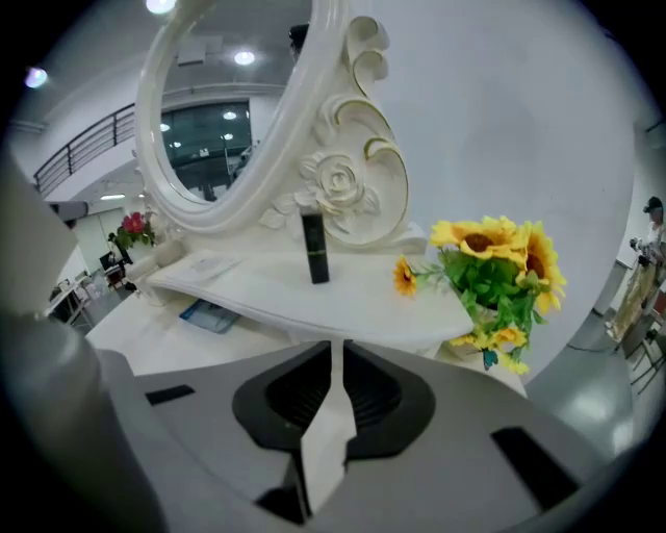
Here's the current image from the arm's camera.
> I want to know how far the spot at (382, 226) is from the black tube at (315, 245). Give it in inches.
About 3.8 inches
> Is the spot at (238, 236) less than 5 inches away from where the picture was taken? (yes/no)
No
> Which sits in front relative to the camera, the black tube at (315, 245) or the spot at (195, 282)?
The black tube at (315, 245)
> What is the depth value of the spot at (423, 336)? Give it in inches.
About 4.0 inches
> Which would the camera see as farther away: the spot at (213, 232) or the spot at (382, 226)?
The spot at (213, 232)
> Taking depth into account, what's the distance between the spot at (195, 282) and the spot at (213, 232)? Give it in inches.
About 4.4 inches
